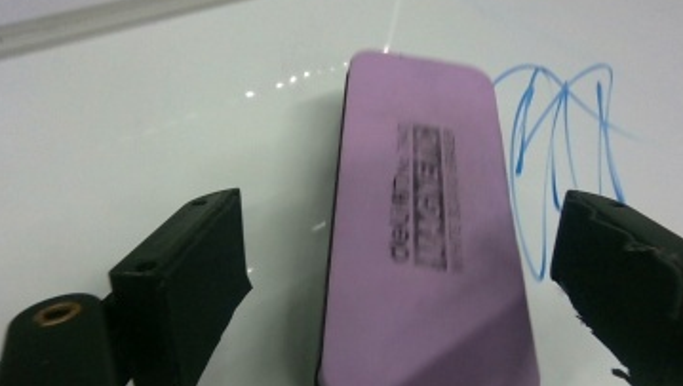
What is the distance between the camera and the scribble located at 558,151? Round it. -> Roughly 7 inches from the viewpoint.
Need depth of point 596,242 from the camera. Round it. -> 3 inches from the camera.
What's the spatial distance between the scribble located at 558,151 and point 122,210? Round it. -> Around 6 inches, point to point.
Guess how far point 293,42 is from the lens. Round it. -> 7 inches, roughly.
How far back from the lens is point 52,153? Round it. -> Around 5 inches.
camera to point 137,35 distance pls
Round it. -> About 7 inches.
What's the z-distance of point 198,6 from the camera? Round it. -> Estimated at 7 inches.
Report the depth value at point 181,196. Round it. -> 5 inches, roughly.
